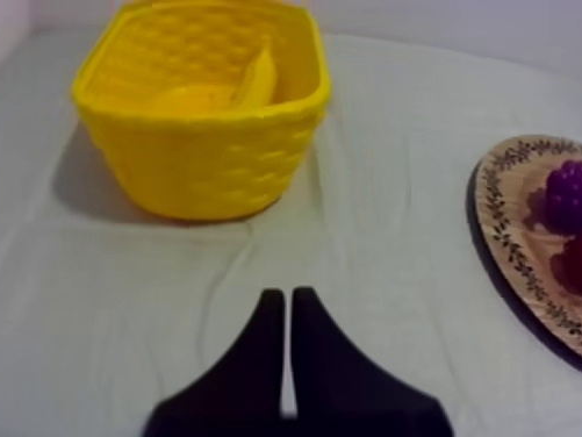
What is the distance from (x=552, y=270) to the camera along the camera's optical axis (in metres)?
0.353

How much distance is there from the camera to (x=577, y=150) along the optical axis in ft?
1.558

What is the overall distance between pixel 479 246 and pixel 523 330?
9.0 centimetres

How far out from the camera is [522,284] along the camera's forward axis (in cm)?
33.5

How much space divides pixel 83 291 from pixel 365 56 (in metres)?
0.485

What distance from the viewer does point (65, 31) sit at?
61.4cm

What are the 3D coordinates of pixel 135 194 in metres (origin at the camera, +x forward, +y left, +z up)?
(0.342, 0.123, 0.019)

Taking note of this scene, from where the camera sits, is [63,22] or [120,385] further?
[63,22]

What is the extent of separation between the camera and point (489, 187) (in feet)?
1.354

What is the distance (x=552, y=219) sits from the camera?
38.7cm

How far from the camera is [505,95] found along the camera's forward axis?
0.574 m

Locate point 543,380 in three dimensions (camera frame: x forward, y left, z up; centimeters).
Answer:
(27.9, -18.7, -11.9)

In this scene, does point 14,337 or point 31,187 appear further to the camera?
point 31,187

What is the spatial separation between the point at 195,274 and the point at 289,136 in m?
0.123

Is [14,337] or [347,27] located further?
[347,27]

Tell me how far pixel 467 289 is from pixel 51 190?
0.376 meters

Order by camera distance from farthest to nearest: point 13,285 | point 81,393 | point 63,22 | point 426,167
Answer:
1. point 63,22
2. point 426,167
3. point 13,285
4. point 81,393

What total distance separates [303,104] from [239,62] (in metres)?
0.208

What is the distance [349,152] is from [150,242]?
0.217 metres

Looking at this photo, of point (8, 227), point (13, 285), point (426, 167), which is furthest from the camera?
point (426, 167)

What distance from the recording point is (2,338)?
0.887ft

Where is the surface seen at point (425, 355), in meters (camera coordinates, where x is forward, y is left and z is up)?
(0.297, -0.095, -0.096)

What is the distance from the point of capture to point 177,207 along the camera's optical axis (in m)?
0.340
